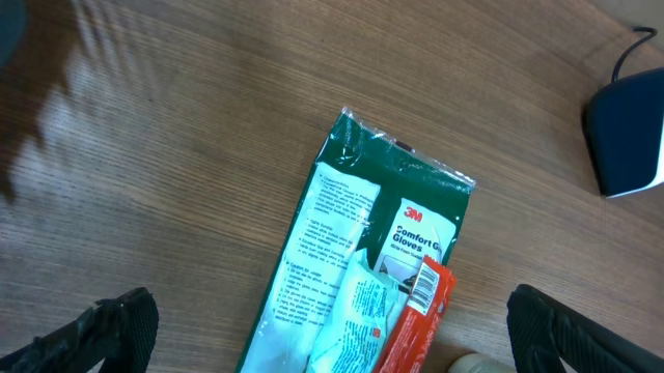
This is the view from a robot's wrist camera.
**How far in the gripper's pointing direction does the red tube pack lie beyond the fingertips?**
8.3cm.

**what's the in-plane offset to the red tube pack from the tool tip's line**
Right 5.2cm and down 10.8cm.

